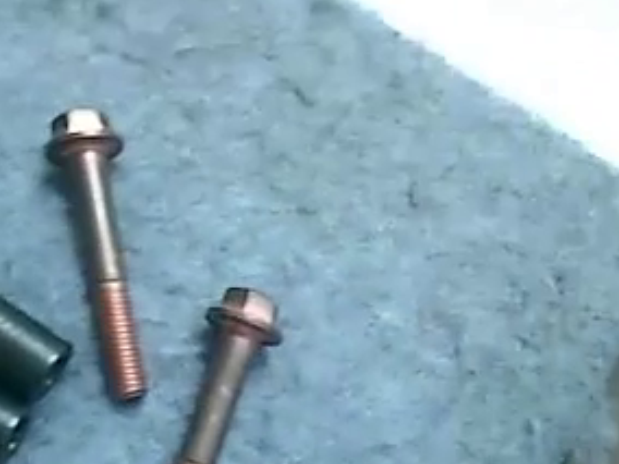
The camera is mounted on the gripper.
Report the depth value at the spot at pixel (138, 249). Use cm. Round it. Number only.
26
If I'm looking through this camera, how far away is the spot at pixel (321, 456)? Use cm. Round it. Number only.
25
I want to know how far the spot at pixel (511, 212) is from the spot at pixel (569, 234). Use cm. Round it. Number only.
2
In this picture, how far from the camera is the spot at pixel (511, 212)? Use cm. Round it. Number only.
28
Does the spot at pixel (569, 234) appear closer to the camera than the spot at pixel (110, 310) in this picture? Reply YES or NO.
NO.
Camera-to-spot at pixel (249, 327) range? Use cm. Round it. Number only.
24
